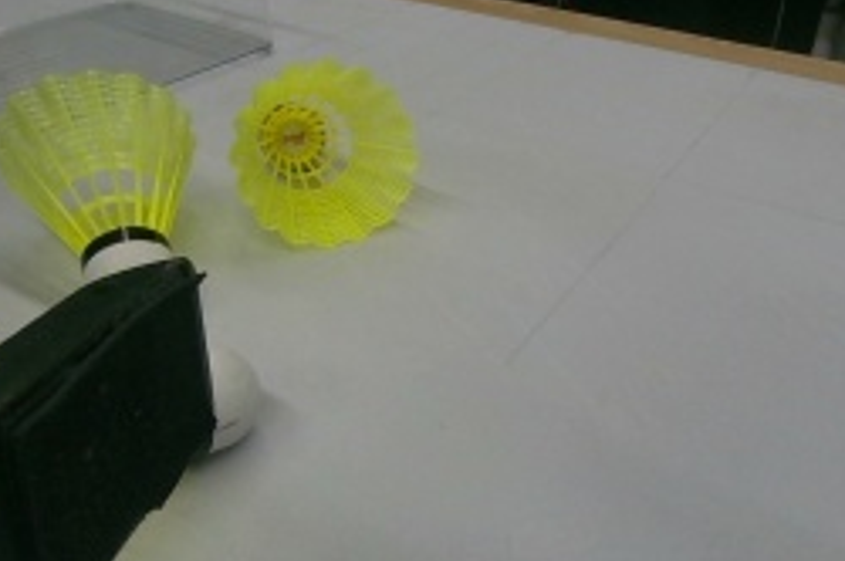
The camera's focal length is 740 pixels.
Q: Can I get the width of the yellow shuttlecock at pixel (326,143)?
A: approximately 62 millimetres
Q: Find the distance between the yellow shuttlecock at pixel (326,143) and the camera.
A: approximately 268 millimetres
